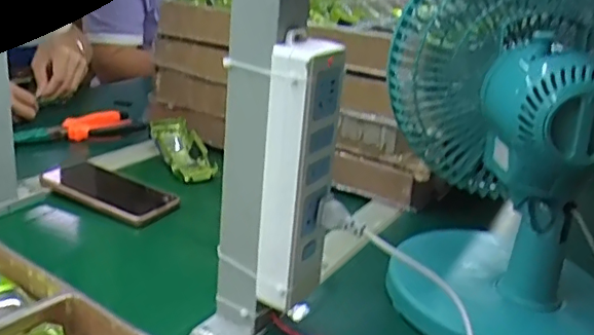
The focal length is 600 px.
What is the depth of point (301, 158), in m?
0.42
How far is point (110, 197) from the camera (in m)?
0.70
